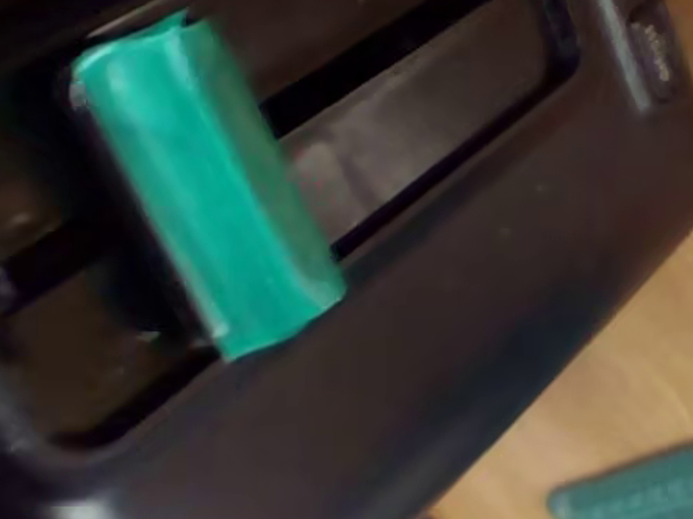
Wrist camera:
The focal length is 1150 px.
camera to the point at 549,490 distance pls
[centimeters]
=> 58.4 cm
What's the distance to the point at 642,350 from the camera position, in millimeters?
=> 486 mm
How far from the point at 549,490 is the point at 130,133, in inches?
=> 16.5 in
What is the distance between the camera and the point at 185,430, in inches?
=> 8.9 in
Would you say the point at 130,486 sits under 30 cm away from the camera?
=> yes
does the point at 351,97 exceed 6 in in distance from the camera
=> yes
